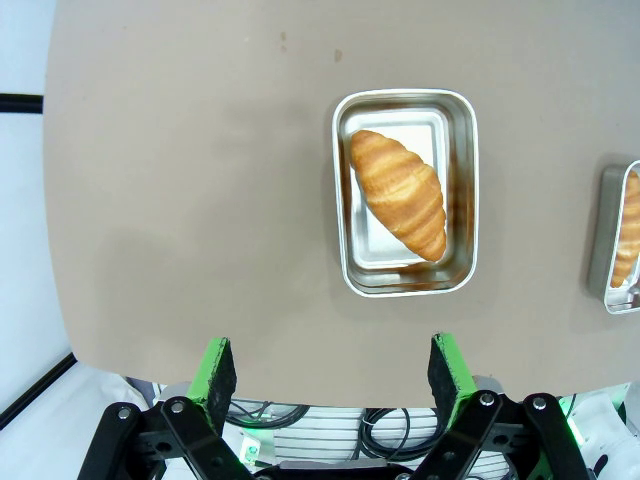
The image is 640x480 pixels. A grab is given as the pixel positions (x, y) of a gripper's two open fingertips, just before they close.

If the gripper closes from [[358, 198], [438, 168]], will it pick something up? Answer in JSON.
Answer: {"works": true}

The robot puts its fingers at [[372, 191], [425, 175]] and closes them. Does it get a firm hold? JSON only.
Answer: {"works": false, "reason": "too_narrow"}

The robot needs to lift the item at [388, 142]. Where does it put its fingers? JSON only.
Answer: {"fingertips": [[359, 210], [445, 179]]}

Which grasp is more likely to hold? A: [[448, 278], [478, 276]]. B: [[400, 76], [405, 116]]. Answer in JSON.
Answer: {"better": "B", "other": "finger_hits_object"}

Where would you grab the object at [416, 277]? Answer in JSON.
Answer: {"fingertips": [[448, 188], [480, 187]]}

